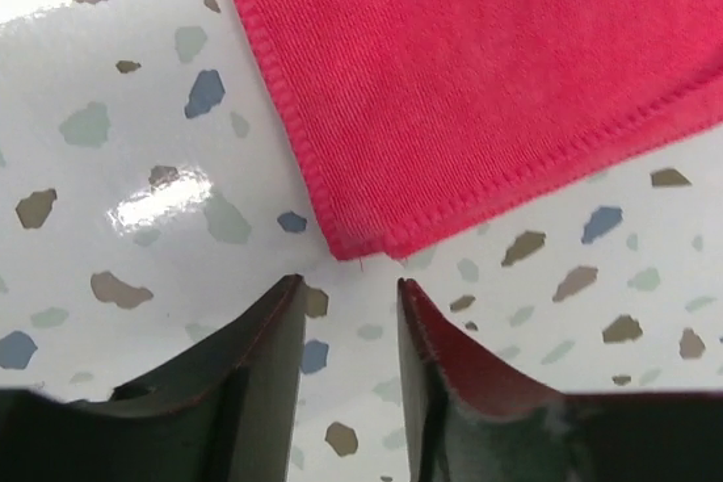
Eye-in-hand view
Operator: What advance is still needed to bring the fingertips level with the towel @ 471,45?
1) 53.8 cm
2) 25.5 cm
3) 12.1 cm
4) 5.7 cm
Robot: 4) 5.7 cm
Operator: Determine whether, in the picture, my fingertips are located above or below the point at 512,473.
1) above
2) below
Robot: 1) above
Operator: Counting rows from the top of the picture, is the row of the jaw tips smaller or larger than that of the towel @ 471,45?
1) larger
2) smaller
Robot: 1) larger
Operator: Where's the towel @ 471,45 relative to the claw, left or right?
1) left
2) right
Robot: 2) right
